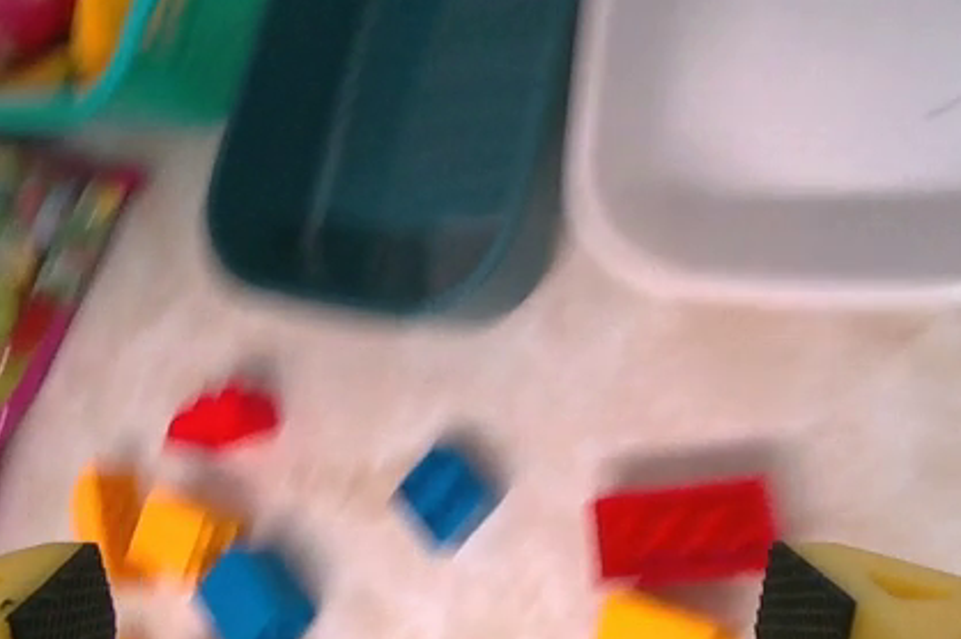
If the longer red lego at (686, 534) were pushed directly away from the blue lego at (260, 610), would it move to the left or right in the image?
right
If you faced the camera, which of your ears, right or left, would be farther from the blue lego at (260, 610)?
left
If you swept your gaze across the photo from one side edge to the other, which edge, left or right, should you start from to reach the longer red lego at (686, 534) as late as possible?
left
